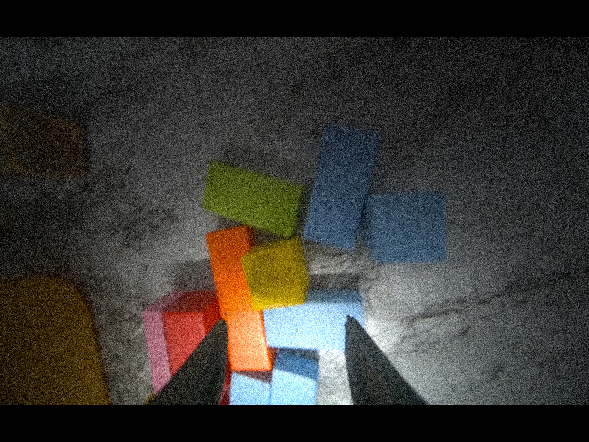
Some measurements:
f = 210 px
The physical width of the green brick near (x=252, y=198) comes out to 3.0cm.
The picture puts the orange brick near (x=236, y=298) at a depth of 13.3cm.
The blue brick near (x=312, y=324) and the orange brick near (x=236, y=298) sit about 4.9cm from each other.
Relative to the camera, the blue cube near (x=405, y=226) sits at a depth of 9.4cm.
